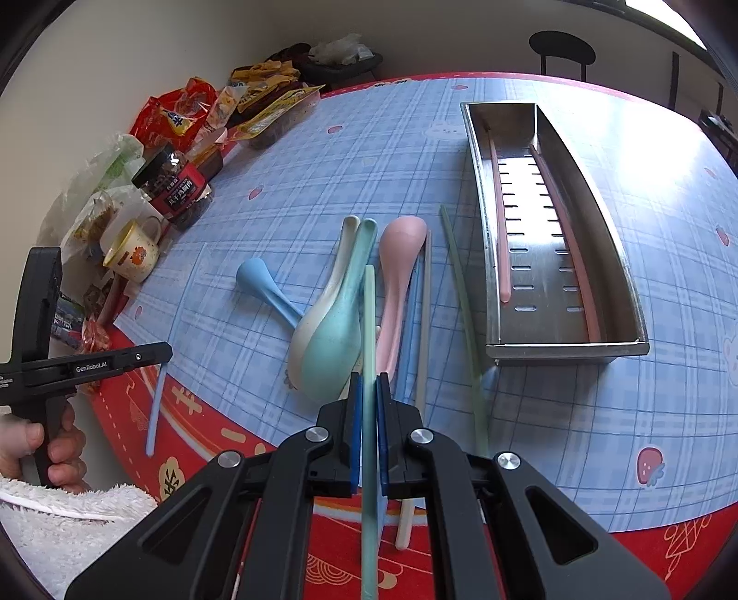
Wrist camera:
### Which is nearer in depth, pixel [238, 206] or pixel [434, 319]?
Pixel [434, 319].

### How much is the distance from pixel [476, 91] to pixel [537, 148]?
Roughly 19.9 cm.

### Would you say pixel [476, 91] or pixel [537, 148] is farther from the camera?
Pixel [476, 91].

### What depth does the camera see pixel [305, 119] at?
Roughly 45.3 cm.

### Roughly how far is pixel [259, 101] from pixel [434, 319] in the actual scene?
Roughly 89.5 cm.

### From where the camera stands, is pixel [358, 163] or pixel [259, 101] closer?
Pixel [358, 163].

